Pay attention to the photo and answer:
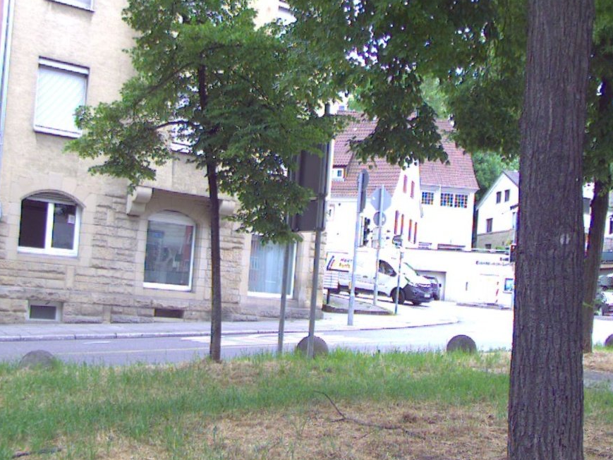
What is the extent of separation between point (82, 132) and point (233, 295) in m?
12.4

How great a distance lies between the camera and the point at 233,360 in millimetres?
7380

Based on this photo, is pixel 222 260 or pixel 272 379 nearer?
pixel 272 379

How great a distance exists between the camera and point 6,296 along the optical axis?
1627cm

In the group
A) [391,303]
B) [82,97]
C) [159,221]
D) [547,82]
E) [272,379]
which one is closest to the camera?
[547,82]

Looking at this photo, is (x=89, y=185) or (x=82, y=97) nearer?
(x=82, y=97)

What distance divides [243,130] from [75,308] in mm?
11533

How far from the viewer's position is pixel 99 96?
25.1ft

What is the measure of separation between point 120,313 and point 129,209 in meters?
2.67

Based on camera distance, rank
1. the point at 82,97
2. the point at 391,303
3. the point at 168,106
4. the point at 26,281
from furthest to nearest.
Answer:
the point at 391,303, the point at 26,281, the point at 168,106, the point at 82,97

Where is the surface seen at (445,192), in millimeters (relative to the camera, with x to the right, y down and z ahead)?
(12677, -3230, 66383)

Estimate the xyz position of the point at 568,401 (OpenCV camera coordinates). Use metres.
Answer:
(2.20, 1.40, 6.04)

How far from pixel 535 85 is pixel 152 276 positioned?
15818mm

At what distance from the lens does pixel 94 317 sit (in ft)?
54.7

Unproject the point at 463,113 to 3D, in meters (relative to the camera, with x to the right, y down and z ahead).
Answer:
(1.41, -1.00, 6.59)

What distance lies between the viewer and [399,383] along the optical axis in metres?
6.11

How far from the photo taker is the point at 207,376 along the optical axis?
566 centimetres

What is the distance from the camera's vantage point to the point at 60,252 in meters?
17.2

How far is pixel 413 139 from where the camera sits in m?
6.37

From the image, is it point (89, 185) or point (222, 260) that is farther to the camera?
point (222, 260)

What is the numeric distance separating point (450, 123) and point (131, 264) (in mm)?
13466

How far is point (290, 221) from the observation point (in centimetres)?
882

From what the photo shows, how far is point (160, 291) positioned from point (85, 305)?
85.6 inches
